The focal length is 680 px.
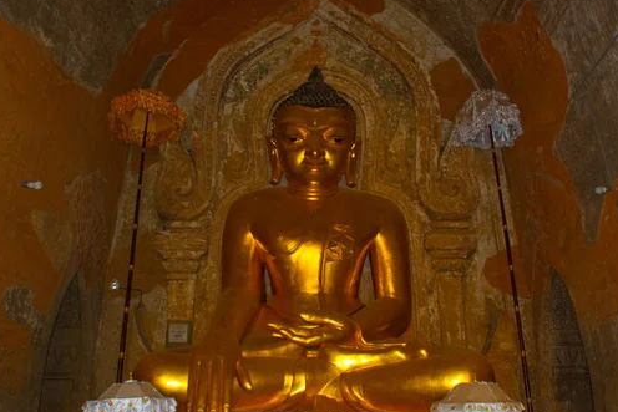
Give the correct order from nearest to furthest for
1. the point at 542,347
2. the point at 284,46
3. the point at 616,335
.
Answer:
the point at 616,335 → the point at 542,347 → the point at 284,46

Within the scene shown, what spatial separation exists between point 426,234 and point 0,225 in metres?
3.07

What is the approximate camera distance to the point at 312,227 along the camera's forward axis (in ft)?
16.4

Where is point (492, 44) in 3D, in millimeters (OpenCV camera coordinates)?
(1480, -1304, 5427)

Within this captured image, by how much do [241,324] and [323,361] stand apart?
30.2 inches

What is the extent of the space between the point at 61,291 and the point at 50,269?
0.83ft

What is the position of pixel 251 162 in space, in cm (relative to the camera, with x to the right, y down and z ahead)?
(-49, -37, 571)

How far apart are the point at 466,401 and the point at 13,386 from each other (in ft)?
8.76

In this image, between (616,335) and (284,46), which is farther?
(284,46)

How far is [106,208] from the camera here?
5.34 meters

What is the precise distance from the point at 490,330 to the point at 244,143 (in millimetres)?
2500

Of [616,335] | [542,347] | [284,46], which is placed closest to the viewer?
[616,335]

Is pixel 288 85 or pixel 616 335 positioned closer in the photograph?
pixel 616 335

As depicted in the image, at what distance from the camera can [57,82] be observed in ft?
14.8

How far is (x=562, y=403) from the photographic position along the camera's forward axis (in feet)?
16.8

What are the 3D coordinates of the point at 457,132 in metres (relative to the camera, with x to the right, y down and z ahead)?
(1.11, -0.55, 5.05)

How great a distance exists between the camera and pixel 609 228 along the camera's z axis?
14.1ft

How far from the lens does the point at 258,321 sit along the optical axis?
468 cm

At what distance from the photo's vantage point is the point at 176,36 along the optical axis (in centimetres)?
589

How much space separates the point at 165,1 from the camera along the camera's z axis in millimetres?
5507

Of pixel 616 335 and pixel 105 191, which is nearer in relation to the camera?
pixel 616 335

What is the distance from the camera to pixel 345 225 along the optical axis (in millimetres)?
5004

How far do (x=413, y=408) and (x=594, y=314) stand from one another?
1.66 m
